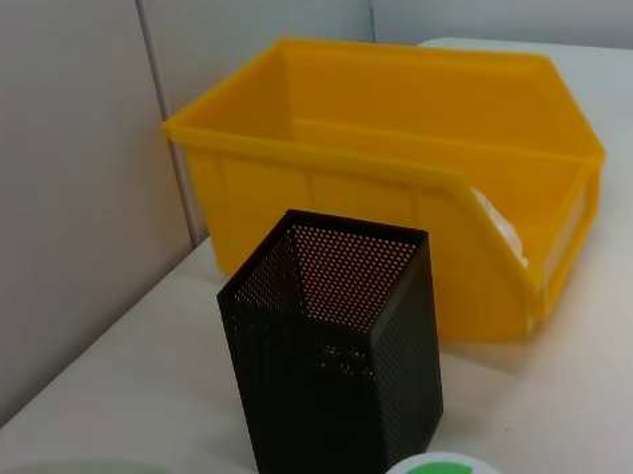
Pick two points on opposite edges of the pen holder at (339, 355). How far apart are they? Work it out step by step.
Actual span ~ 9.6 cm
Edge pixels: (230, 351), (435, 333)
Apparent span = sqrt((435 - 230)**2 + (351 - 333)**2) = 206 px
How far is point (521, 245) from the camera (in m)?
0.503
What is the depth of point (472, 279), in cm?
41.9
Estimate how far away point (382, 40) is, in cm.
89.8
